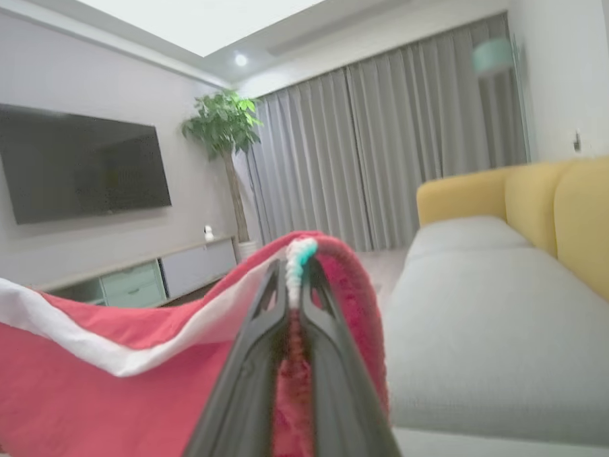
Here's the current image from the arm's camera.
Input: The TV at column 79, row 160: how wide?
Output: approx. 2.4 ft
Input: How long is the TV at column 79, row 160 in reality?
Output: approx. 3.9 ft
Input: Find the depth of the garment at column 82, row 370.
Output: approx. 0.5 ft
